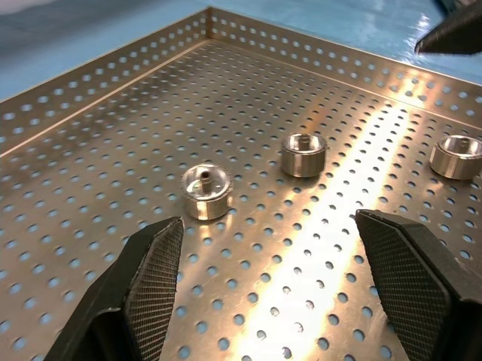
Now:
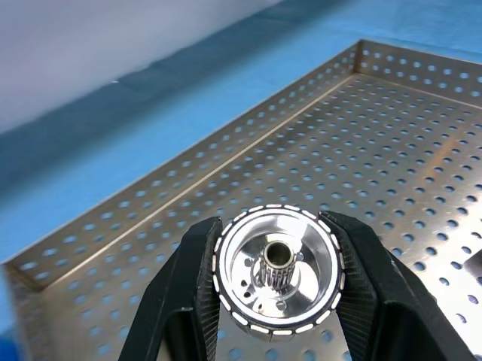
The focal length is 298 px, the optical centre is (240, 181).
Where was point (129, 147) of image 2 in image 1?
out of view
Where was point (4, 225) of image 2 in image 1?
out of view
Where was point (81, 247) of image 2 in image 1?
out of view
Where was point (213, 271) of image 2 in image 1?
on the gripper
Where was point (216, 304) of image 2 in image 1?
on the gripper
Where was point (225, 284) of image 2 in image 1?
moved
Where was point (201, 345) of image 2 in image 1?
on the gripper
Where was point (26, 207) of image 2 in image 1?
out of view
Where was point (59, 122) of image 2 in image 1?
out of view
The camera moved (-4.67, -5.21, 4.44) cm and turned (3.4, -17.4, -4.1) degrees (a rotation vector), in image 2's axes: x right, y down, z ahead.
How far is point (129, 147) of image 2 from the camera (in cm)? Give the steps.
In image 1: out of view, so can't triangulate
Estimated depth ≈ 34.2 cm
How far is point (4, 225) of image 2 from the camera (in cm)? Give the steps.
In image 1: out of view, so can't triangulate
Estimated depth ≈ 28.1 cm
